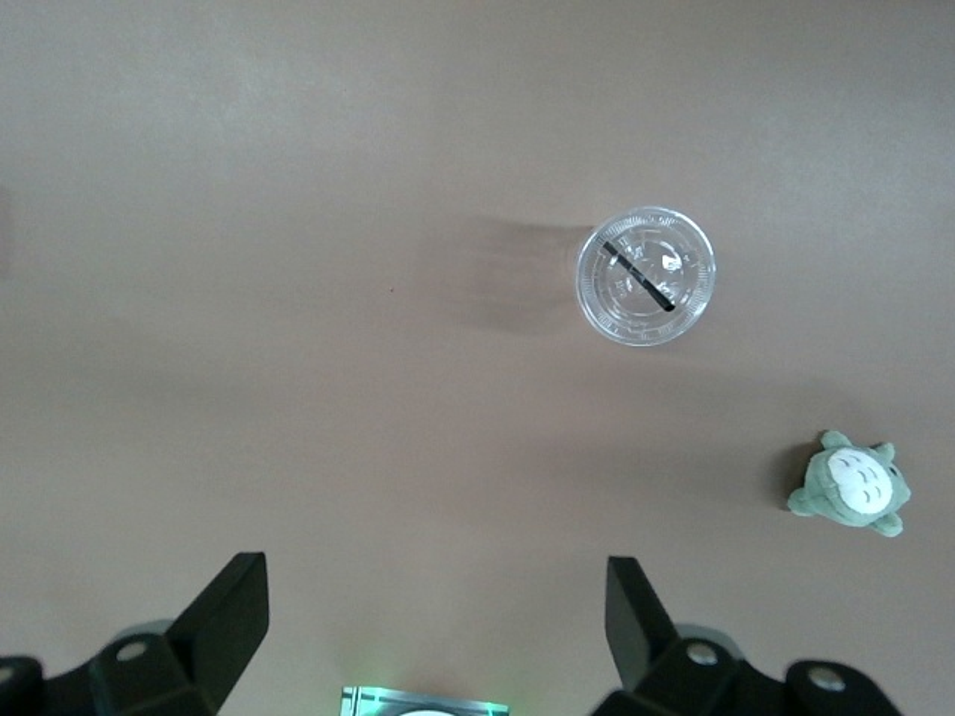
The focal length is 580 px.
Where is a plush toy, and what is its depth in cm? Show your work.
Pixel: (854, 485)
Edges: (807, 470), (909, 494)
Size in pixels = √((909 − 807)² + (494 − 470)²) = 105 px
Physical size ≈ 10.6 cm
Depth = focal length × physical size / size in pixels = 580 × 10.6 / 105 = 58.6 cm
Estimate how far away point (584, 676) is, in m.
0.667
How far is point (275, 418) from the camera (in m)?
0.582
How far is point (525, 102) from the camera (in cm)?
50.6
